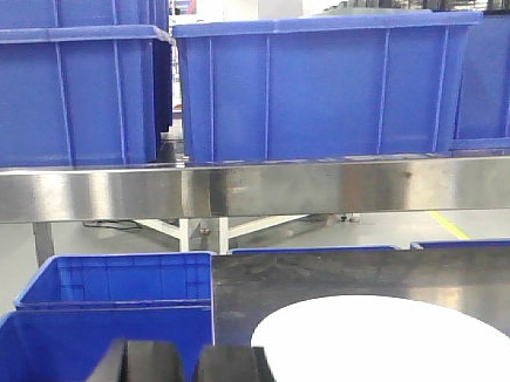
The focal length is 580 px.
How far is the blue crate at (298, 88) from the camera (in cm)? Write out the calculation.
Real span: about 32.1 cm
Endpoints: (183, 94), (460, 80)
Apparent span = sqrt((460 - 183)^2 + (94 - 80)^2) = 277 px
Distance from the camera = focal length * real span / apparent span = 580 * 32.1 / 277 = 67.2 cm
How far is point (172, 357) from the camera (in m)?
0.110
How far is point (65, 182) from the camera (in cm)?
66.0
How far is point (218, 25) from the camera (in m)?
0.651
